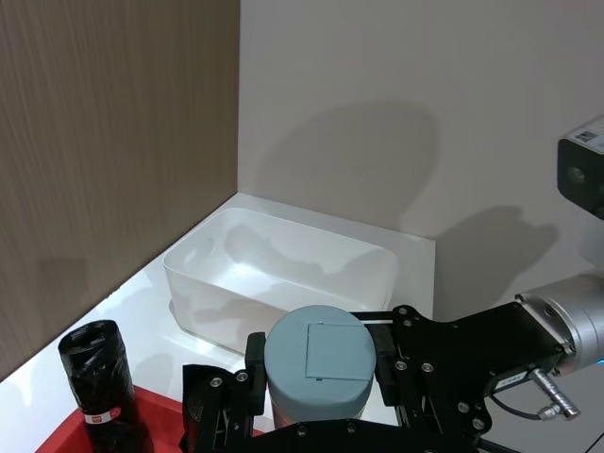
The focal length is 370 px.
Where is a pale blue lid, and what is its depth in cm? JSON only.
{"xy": [319, 351], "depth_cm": 17.1}
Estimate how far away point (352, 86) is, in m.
0.750
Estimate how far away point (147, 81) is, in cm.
56.0
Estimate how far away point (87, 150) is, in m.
0.487
